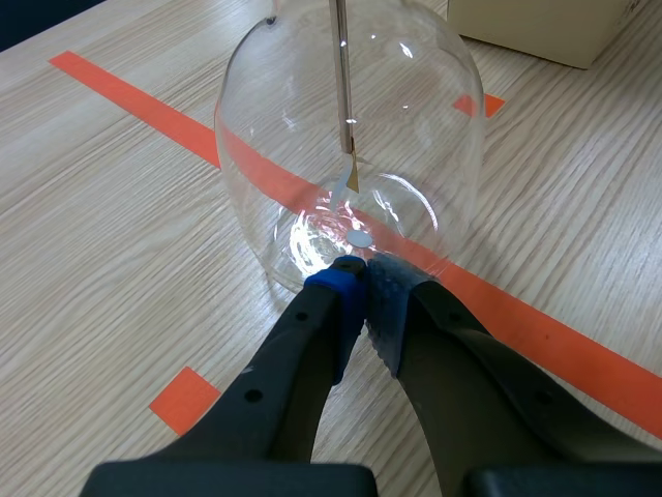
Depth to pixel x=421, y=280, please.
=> 4.1 in.
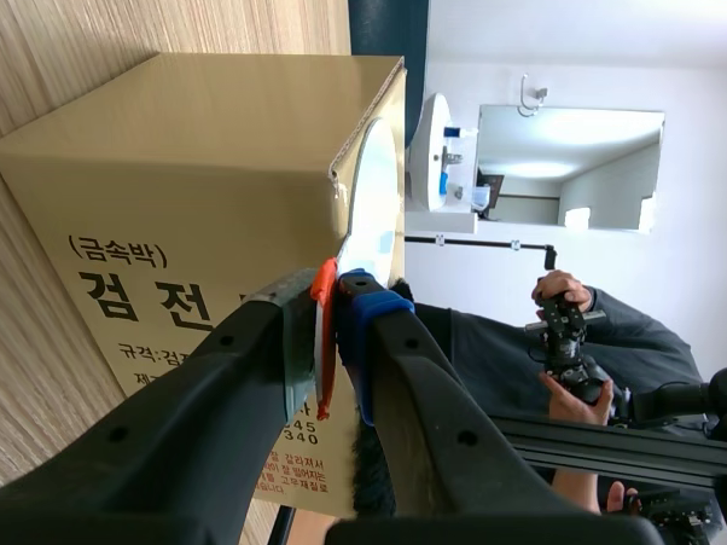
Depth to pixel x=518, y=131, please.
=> 101.4 in.
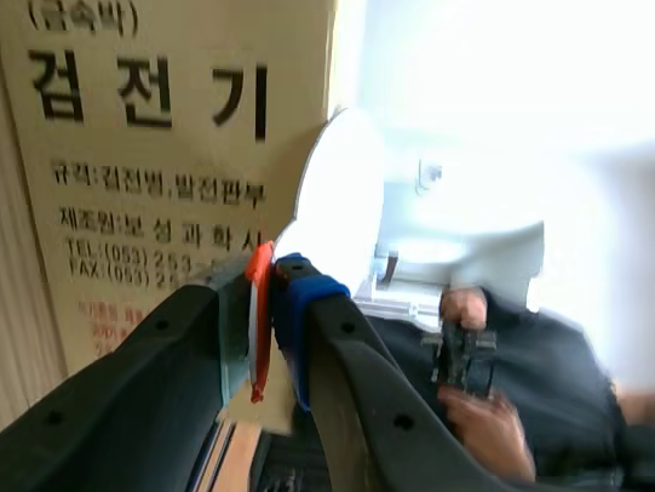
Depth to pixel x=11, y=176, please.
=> 5.9 in.
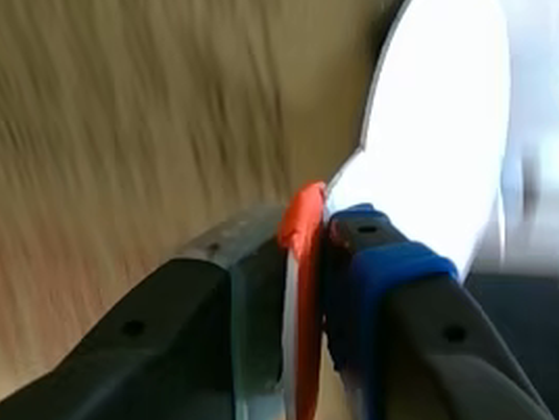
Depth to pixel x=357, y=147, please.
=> 5.1 in.
